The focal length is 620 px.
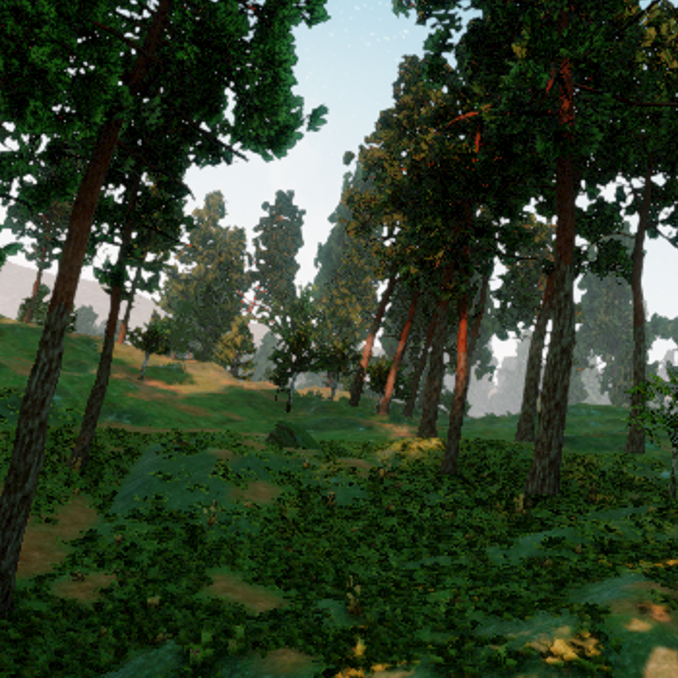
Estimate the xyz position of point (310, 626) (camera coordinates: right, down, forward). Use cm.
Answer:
(-72, 669, 1540)

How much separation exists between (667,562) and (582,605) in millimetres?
4952

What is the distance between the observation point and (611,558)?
61.7 feet

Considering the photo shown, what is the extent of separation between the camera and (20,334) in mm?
50003

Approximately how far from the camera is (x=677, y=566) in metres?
15.8

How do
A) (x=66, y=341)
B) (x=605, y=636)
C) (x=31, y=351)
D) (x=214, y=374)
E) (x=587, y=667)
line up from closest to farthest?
(x=587, y=667) < (x=605, y=636) < (x=31, y=351) < (x=66, y=341) < (x=214, y=374)

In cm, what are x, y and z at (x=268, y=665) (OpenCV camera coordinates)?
(-140, 616, 1253)

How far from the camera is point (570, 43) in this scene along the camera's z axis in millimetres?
23333

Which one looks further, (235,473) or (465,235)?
(465,235)

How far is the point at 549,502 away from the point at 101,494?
60.2 feet

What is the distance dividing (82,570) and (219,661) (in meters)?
8.08

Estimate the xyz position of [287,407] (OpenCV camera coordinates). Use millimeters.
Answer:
(-4242, 5234, 50214)

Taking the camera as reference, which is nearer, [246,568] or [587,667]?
[587,667]

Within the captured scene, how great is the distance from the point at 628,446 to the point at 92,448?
1171 inches

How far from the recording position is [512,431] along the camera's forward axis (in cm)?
4992

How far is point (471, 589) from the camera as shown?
54.8 feet

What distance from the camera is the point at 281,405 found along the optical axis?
5205cm

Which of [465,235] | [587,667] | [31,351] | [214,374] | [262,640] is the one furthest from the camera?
[214,374]

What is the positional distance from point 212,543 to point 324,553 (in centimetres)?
379

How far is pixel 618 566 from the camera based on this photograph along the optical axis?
711 inches

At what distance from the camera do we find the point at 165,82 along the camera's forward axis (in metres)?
22.7

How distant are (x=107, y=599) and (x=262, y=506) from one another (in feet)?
26.8

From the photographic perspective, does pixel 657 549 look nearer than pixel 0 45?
No
